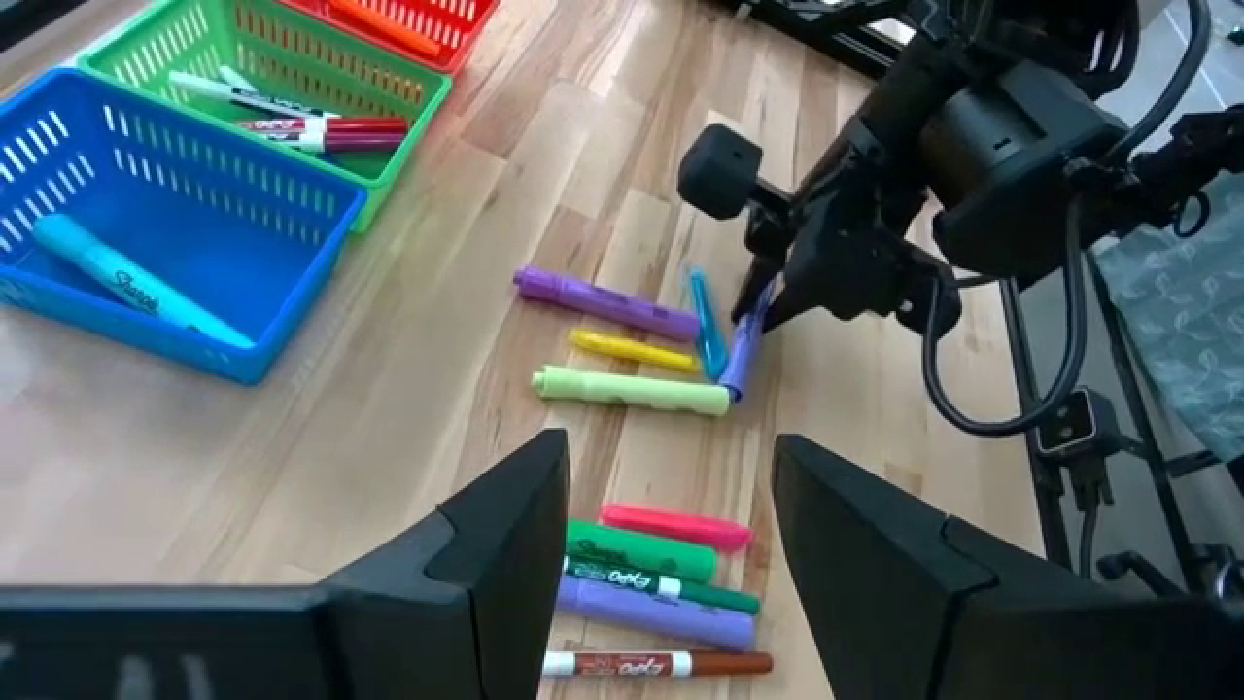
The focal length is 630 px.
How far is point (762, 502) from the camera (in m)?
0.38
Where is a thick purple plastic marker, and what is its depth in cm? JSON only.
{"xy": [749, 329], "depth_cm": 42.9}
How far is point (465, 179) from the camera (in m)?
0.43
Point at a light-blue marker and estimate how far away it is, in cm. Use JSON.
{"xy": [63, 236], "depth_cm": 29.8}
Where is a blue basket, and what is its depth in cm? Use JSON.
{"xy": [218, 212], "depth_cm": 34.7}
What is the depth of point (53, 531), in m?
0.26
